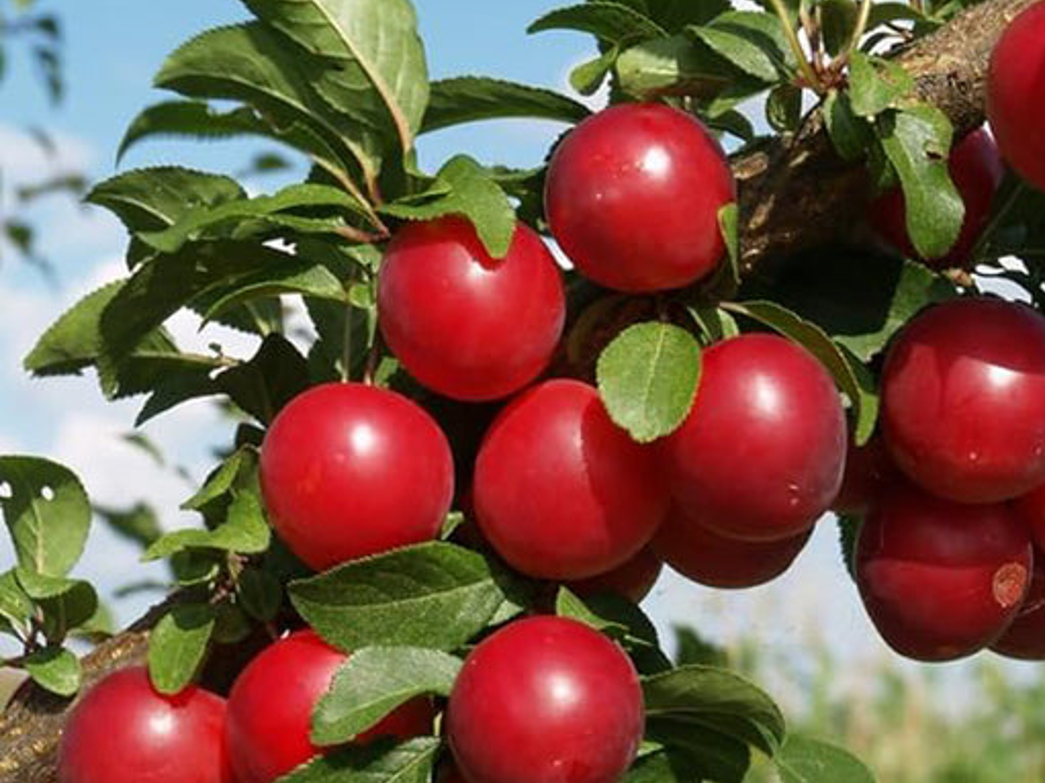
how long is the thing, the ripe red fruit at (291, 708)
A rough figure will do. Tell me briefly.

It's 30 mm long.

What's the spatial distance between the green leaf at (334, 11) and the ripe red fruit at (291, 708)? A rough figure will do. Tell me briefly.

Close to 104 mm.

